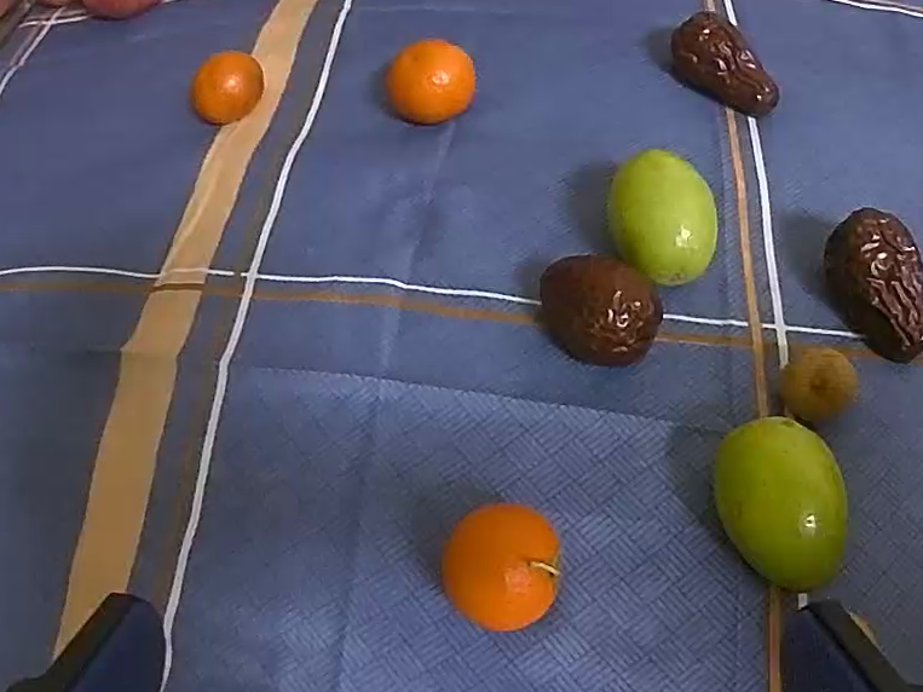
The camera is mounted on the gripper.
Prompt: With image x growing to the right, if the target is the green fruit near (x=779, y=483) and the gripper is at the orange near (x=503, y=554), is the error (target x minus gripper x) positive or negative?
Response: positive

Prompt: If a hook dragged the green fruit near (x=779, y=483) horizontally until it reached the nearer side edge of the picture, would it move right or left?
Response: right

